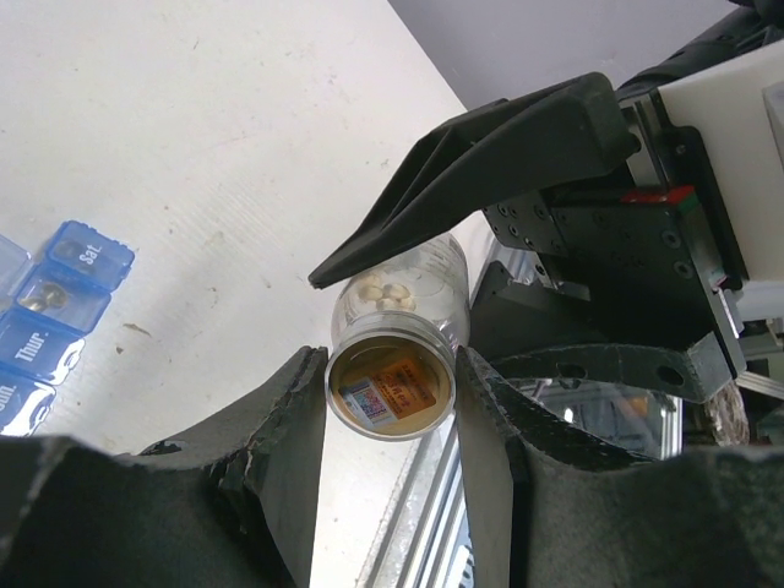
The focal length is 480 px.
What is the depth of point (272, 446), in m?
0.07
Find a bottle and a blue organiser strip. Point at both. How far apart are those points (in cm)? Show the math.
Bottle: pixel (401, 324), depth ~ 14.1 cm
Blue organiser strip: pixel (58, 305), depth ~ 25.0 cm
Gap in the image plane ~ 17.8 cm
Depth gap = 25.0 - 14.1 = 10.9 cm
Straight-line distance = sqrt(gap in the image plane**2 + depth gap**2) = sqrt(17.8**2 + 10.9**2) = 20.9 cm
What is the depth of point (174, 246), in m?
0.32
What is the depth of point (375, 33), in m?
0.53
